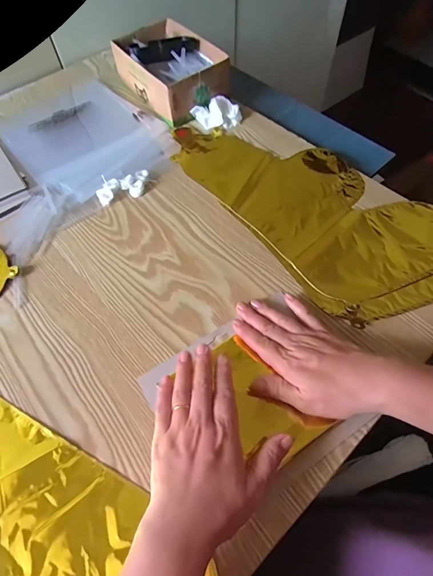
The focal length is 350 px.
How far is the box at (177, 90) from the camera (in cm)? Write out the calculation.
Endpoints: (132, 31), (190, 120)
Physical size: about 18.3 cm
Size in pixels = sqrt((190 - 132)^2 + (120 - 31)^2) = 106 px
Distance = focal length * physical size / size in pixels = 350 * 18.3 / 106 = 60.4 cm
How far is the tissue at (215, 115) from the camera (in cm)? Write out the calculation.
Endpoints: (189, 112), (240, 112)
Physical size: about 8.3 cm
Size in pixels = 240 - 189 = 51 px
Distance = focal length * physical size / size in pixels = 350 * 8.3 / 51 = 57.0 cm
